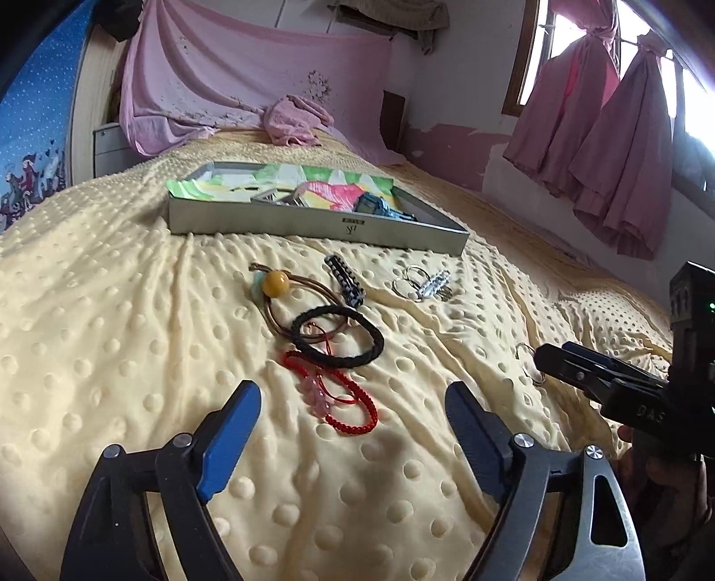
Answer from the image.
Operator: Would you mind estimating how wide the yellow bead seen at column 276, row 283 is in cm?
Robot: 2 centimetres.
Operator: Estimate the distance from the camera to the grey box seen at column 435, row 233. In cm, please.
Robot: 30 centimetres.
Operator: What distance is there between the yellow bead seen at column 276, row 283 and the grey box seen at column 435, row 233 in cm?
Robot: 21 centimetres.
